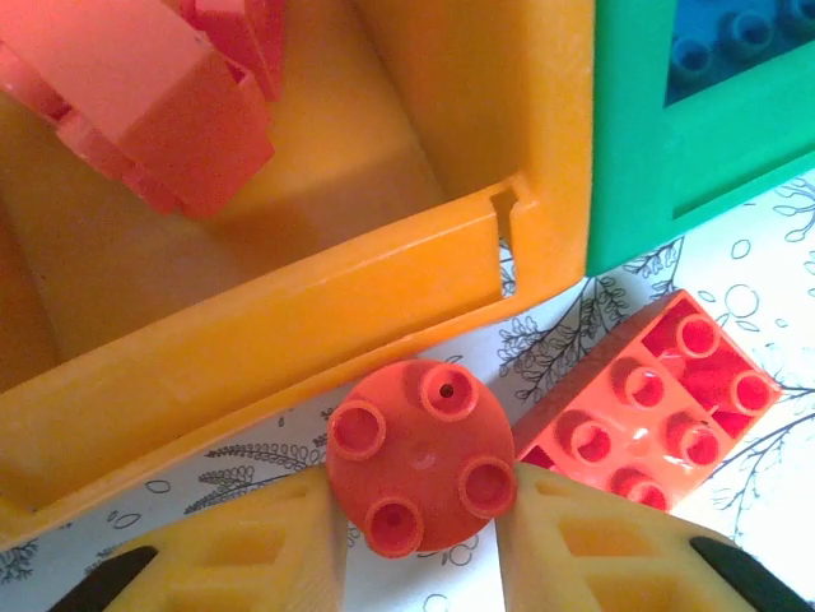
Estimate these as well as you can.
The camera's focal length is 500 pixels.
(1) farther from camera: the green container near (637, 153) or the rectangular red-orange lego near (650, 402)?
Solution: rectangular red-orange lego
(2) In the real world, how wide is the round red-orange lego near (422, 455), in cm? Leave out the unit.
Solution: 3.1
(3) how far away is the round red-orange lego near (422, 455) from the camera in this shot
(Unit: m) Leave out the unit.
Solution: 0.081
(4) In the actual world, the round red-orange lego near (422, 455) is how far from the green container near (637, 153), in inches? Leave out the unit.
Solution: 2.3
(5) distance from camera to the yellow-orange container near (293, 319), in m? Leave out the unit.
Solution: 0.080
